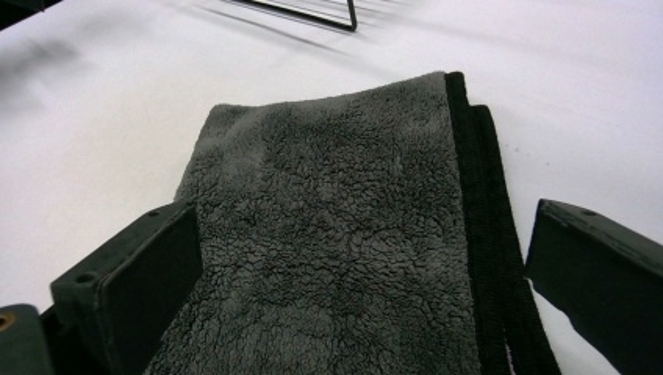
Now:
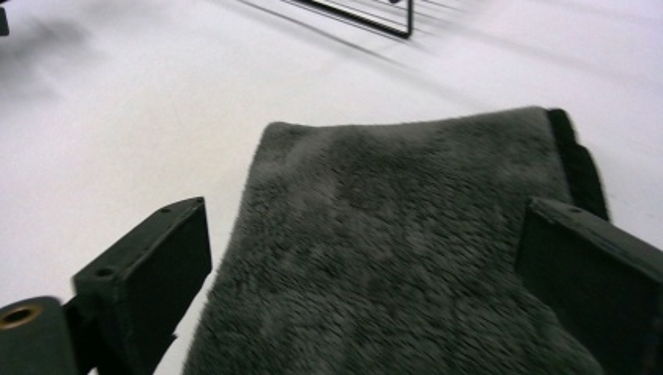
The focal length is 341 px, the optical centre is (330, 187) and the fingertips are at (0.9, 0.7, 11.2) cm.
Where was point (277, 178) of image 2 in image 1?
[215, 149]
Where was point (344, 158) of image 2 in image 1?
[274, 129]
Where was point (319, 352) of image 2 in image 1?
[231, 285]
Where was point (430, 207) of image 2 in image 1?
[341, 162]
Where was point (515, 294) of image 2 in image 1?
[402, 226]
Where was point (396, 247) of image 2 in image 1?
[307, 197]
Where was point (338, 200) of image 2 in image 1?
[265, 164]
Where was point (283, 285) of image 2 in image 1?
[209, 234]
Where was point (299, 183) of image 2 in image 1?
[233, 152]
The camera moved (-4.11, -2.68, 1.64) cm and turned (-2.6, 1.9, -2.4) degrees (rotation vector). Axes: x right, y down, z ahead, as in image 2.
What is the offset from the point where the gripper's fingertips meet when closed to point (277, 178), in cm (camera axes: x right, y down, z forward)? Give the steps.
In image 1: (215, 149)
Lens distortion: small
Without the rotation = (215, 149) rotated by (2.6, -1.9, 2.4) degrees = (204, 128)
Parallax in x = 204 - 277 = -73 px
Pixels from centre = 204 - 330 = -126 px
Depth = (focal length × move right - pixels from centre × move ahead) / parallax = (341 × (-4.11) - (-126) × 1.64) / (-73) = (-1401.51 - (-206.64)) / (-73) = -1194.87 / (-73) = 16.4 cm
Right of the camera = (x - centre x) × depth / focal length = (277 - 330) × 16.4 / 341 = -2.5 cm
Down from the camera = (y - centre y) × depth / focal length = (178 - 187) × 16.4 / 341 = -0.4 cm
Offset = (right, down, depth) - fingertips = (-2.5, -0.4, 16.4) - (0.9, 0.7, 11.2) = (-3.4, -1.1, 5.2) cm
Between the fingers? no
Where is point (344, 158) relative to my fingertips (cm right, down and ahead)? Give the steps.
In image 1: (274, 129)
Lens distortion: small
Without the rotation = (274, 129) rotated by (2.6, -1.9, 2.4) degrees = (265, 110)
Parallax in x = 265 - 344 = -79 px
Pixels from centre = 265 - 330 = -65 px
Depth = (focal length × move right - pixels from centre × move ahead) / parallax = (341 × (-4.11) - (-65) × 1.64) / (-79) = (-1401.51 - (-106.6)) / (-79) = -1294.91 / (-79) = 16.4 cm
Right of the camera = (x - centre x) × depth / focal length = (344 - 330) × 16.4 / 341 = 0.7 cm
Down from the camera = (y - centre y) × depth / focal length = (158 - 187) × 16.4 / 341 = -1.4 cm
Offset = (right, down, depth) - fingertips = (0.7, -1.4, 16.4) - (0.9, 0.7, 11.2) = (-0.2, -2.1, 5.2) cm
Between the fingers? no
